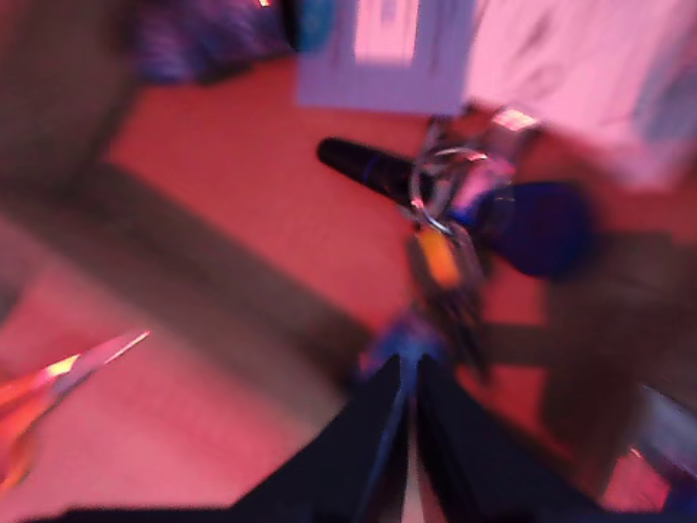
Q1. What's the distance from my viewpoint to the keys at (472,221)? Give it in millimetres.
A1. about 211mm

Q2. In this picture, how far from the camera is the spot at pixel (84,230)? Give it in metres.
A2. about 0.246m

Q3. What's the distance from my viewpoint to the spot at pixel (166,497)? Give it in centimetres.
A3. about 25.9cm

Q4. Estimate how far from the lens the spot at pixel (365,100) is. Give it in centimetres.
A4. about 23.0cm

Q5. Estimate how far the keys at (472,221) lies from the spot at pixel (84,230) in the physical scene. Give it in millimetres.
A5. about 138mm

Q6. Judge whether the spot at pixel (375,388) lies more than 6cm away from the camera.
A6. yep

